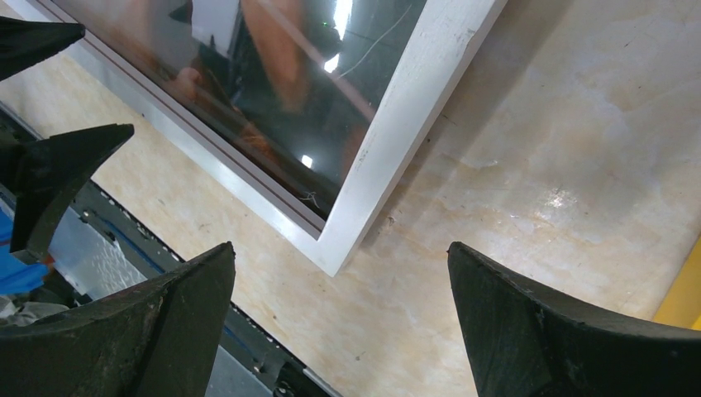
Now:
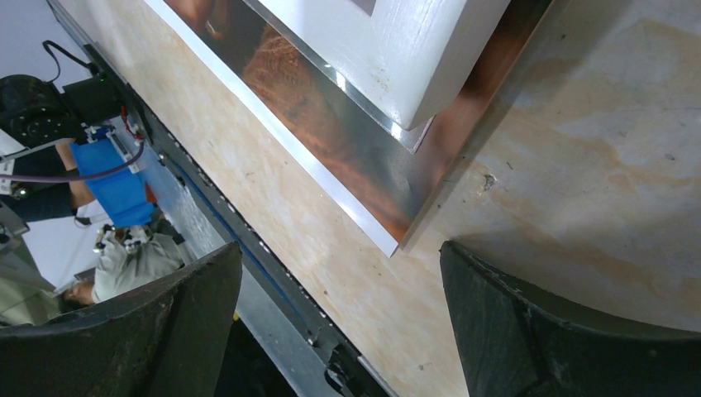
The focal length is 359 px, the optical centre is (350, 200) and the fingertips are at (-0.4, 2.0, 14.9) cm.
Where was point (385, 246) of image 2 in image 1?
[331, 268]
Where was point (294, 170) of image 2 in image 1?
[254, 220]
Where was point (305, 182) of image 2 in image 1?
[263, 228]
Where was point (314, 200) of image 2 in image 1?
[270, 242]
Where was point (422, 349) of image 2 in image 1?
[357, 342]
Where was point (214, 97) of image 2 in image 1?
[176, 165]
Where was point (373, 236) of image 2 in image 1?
[319, 262]
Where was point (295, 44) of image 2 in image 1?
[268, 142]
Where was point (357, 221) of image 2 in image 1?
[306, 253]
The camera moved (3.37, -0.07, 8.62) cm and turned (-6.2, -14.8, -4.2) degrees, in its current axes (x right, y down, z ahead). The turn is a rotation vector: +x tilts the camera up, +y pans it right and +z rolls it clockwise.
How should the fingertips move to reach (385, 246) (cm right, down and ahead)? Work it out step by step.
Same point in image 1: (331, 268)
Lens distortion: small
Without the rotation = (331, 268) rotated by (6.2, 14.8, 4.2) degrees = (421, 231)
Parallax in x = 421 − 385 = 36 px
Pixels from centre = 421 − 350 = 71 px
Depth = (focal length × move right − pixels from centre × move ahead) ÷ parallax = (359 × 3.37 − 71 × 8.62) ÷ 36 = (1209.83 − 612.02) ÷ 36 = 597.81 ÷ 36 = 16.6 cm
Right of the camera = (x − centre x) × depth ÷ focal length = (385 − 350) × 16.6 ÷ 359 = 1.6 cm
Down from the camera = (y − centre y) × depth ÷ focal length = (246 − 200) × 16.6 ÷ 359 = 2.1 cm
Offset = (right, down, depth) − fingertips = (1.6, 2.1, 16.6) − (-0.4, 2.0, 14.9) = (2.0, 0.1, 1.7) cm
Is that point where the fingertips would close? maybe
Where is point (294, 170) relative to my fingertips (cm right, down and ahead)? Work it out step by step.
Same point in image 1: (254, 220)
Lens distortion: small
Without the rotation = (254, 220) rotated by (6.2, 14.8, 4.2) degrees = (349, 177)
Parallax in x = 349 − 294 = 55 px
Pixels from centre = 349 − 350 = -1 px
Depth = (focal length × move right − pixels from centre × move ahead) ÷ parallax = (359 × 3.37 − (-1) × 8.62) ÷ 55 = (1209.83 − (-8.62)) ÷ 55 = 1218.45 ÷ 55 = 22.2 cm
Right of the camera = (x − centre x) × depth ÷ focal length = (294 − 350) × 22.2 ÷ 359 = -3.5 cm
Down from the camera = (y − centre y) × depth ÷ focal length = (170 − 200) × 22.2 ÷ 359 = -1.9 cm
Offset = (right, down, depth) − fingertips = (-3.5, -1.9, 22.2) − (-0.4, 2.0, 14.9) = (-3.1, -3.9, 7.3) cm
Is that point where the fingertips would close? no
